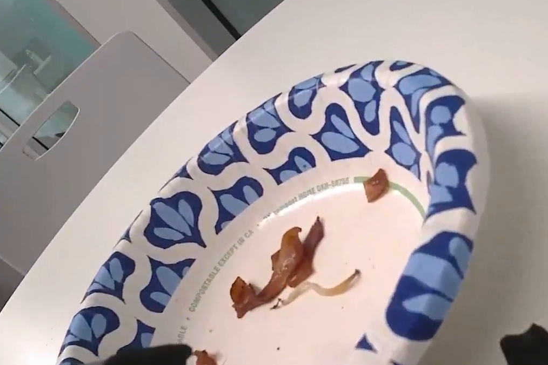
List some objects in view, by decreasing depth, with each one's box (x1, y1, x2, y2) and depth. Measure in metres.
- brown food scrap: [230, 277, 261, 319]; 0.223 m
- brown food scrap: [257, 227, 304, 305]; 0.219 m

